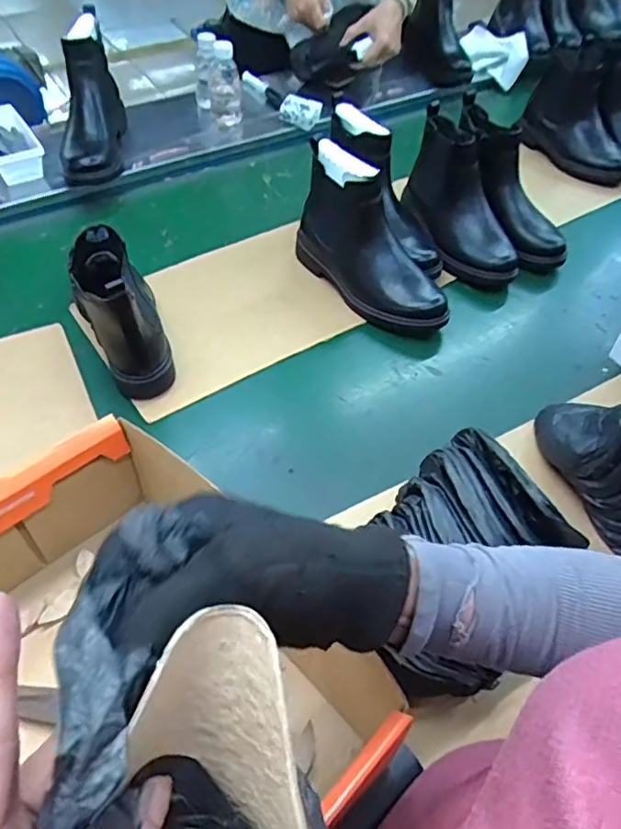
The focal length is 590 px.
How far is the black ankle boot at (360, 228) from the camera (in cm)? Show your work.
Opposite edges: (319, 139), (421, 336)
True span ≈ 29.6 cm
Apparent span = √((421 − 319)² + (336 − 139)²) = 222 px
Depth = focal length × true span / apparent span = 590 × 29.6 / 222 = 78.7 cm
